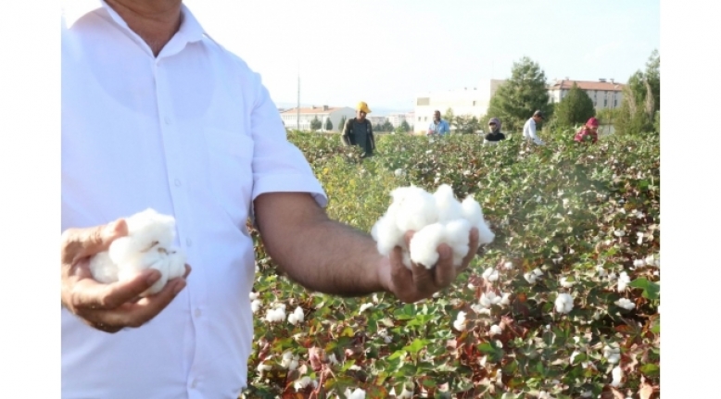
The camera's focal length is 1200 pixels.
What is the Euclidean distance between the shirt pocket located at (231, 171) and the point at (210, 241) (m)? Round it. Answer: Around 0.12 metres
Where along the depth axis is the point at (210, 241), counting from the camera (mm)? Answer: Around 1673 millimetres
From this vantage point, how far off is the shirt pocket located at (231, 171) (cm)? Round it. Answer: Around 174 centimetres
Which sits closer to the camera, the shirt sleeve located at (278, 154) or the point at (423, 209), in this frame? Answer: The point at (423, 209)
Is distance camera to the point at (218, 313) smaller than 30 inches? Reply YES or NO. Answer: NO
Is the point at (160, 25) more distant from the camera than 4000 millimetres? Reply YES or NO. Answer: NO
